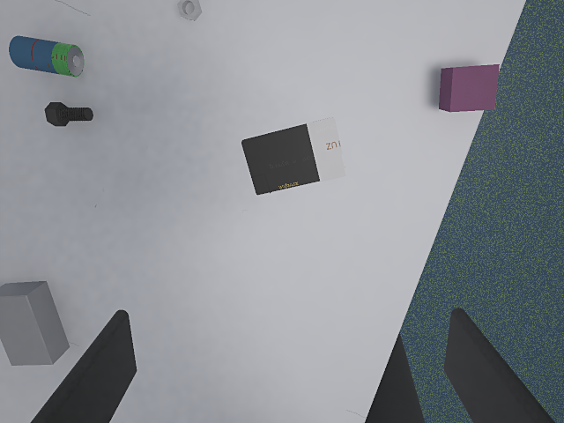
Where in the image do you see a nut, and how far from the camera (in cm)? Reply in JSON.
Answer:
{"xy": [196, 11], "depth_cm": 31.0}

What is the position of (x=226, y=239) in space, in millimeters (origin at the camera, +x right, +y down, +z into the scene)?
(-56, 28, 383)

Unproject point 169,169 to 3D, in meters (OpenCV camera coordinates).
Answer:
(-0.107, -0.040, 0.366)

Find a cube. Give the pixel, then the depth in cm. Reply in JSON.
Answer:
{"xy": [469, 88], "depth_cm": 28.5}

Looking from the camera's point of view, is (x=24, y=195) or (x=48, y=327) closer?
(x=24, y=195)

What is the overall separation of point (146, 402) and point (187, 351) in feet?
0.323

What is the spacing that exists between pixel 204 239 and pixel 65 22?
226mm

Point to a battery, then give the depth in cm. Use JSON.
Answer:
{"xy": [46, 55], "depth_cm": 31.8}

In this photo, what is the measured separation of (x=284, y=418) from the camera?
0.449m

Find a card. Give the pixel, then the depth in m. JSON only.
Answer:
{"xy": [294, 157], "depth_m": 0.347}

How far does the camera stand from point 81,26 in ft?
1.090

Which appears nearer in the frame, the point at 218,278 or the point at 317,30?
the point at 317,30

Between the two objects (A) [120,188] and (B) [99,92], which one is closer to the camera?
(B) [99,92]

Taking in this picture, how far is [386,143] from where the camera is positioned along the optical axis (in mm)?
335

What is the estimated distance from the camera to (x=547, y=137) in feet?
3.588

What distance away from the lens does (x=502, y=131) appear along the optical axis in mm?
1102

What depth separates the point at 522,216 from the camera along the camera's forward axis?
1174 mm

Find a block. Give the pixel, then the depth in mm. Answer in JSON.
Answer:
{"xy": [31, 324], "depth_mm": 405}

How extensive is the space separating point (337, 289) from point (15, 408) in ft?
1.472

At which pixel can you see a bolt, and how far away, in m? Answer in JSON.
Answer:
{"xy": [66, 114], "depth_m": 0.345}

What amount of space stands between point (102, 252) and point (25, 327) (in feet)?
0.377

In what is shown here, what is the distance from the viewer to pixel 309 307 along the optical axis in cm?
39.7

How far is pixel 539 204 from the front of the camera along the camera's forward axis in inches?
45.53
